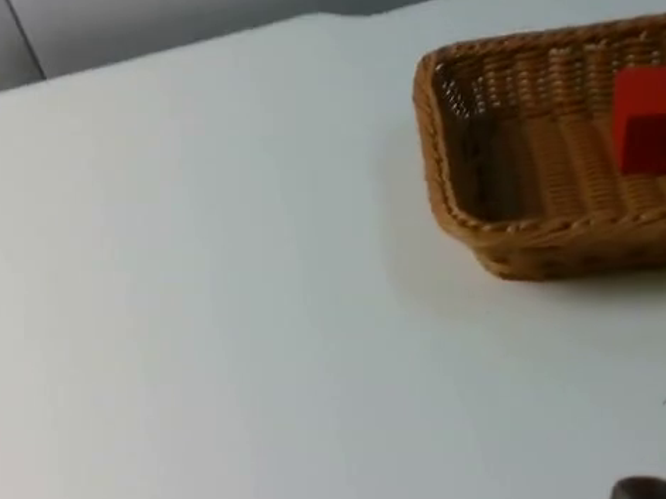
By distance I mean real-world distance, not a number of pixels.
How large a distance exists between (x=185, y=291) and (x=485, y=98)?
24.9cm

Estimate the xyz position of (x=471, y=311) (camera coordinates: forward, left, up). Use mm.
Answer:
(519, -83, -37)

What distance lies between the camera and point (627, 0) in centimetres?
73.9

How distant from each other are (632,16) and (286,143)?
12.09 inches

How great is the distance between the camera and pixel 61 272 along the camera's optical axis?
60.0cm

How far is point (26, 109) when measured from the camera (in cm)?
75.4

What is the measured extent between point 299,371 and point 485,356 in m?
0.11

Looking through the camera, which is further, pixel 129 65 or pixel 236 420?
pixel 129 65

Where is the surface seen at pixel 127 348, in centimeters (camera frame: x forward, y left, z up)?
(54.0, 12.7, -6.2)

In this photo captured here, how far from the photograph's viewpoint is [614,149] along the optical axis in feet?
1.91

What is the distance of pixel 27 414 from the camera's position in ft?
1.69

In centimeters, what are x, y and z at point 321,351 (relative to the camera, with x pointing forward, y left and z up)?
(51.5, 0.7, -6.1)

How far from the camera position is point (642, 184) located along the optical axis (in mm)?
556

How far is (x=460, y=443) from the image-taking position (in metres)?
0.46

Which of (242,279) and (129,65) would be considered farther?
(129,65)

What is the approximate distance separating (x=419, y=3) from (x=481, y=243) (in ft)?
1.37

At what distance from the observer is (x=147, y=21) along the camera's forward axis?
2.598ft

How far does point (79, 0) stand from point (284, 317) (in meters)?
0.39

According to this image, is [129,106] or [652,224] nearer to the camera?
[652,224]

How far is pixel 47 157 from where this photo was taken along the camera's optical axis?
2.292 ft

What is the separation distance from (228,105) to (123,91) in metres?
0.10
